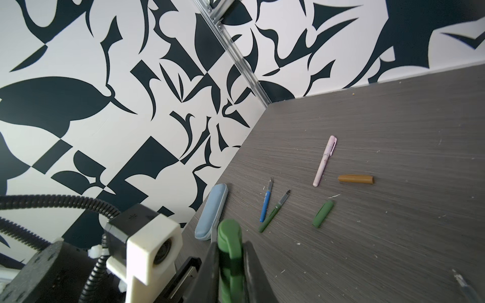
Suppose a robot must pull the pink pen at (332, 141), not push it, so it lines up with the image centre. Which side of the pink pen at (332, 141) should the gripper hold, left or right?
A) left B) right
A)

Turning the picture 90 degrees anticlockwise into portrait, which half would hold the pink pen at (332, 141), the bottom or top?
A) top B) bottom
A)

